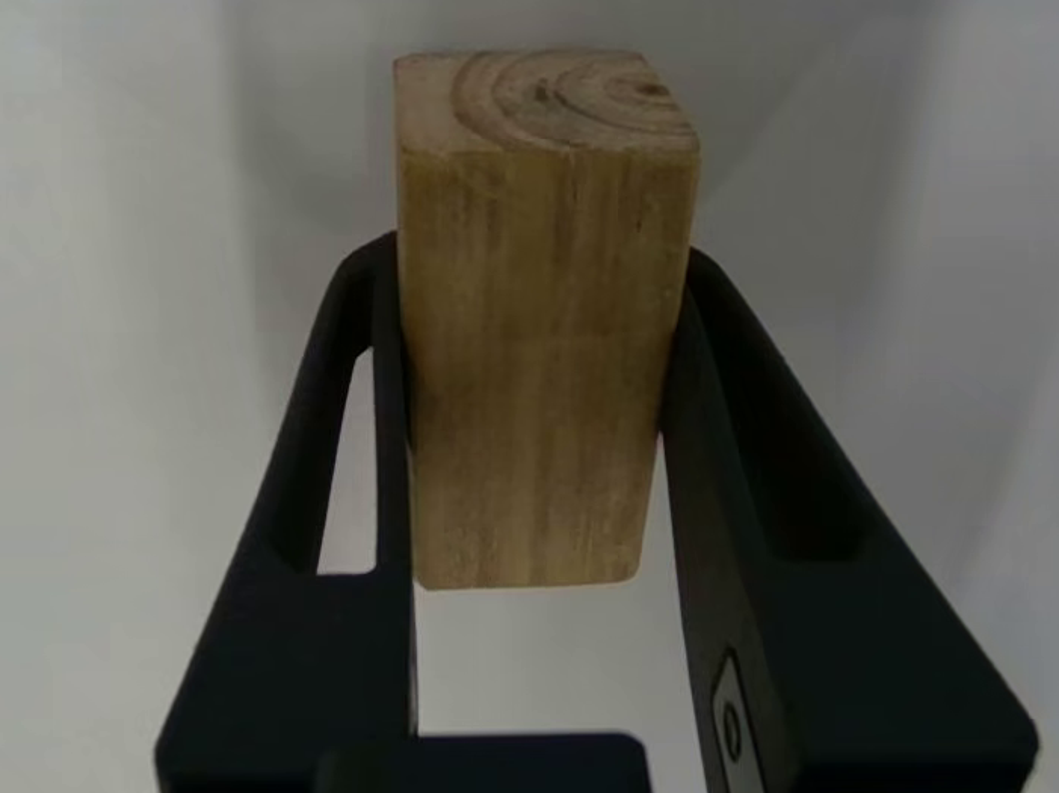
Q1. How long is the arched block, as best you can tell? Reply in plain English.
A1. It's 2.5 inches long.

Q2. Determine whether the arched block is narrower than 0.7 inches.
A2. No

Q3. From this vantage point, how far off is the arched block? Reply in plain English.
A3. 3.9 inches.

